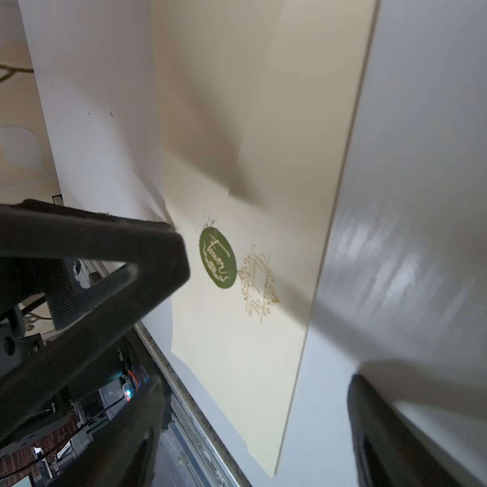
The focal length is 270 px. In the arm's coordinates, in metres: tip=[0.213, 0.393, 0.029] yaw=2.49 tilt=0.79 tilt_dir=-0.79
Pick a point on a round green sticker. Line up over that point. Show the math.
Round green sticker: pixel (217, 254)
Where the gripper would land: (301, 351)
Gap right in the picture ≈ -0.054 m
Gap up in the picture ≈ 0.024 m
Picture right, in the arm's axes = (cos(yaw), sin(yaw)) = (cos(2.49), sin(2.49)) = (-0.795, 0.606)
Picture up, in the arm's axes = (-sin(yaw), cos(yaw)) = (-0.606, -0.795)
Move = gap right * picture right + gap up * picture up = -0.054 * (-0.795, 0.606) + 0.024 * (-0.606, -0.795) = (0.028, -0.052) m
Target = tip + move = (0.213, 0.393) + (0.028, -0.052) = (0.241, 0.341) m
Distance to move = sqrt(0.028^2 + (-0.052)^2) = 0.059 m
Lined up before the move (within 0.02 m)? 0.059 >= 0.02, so no
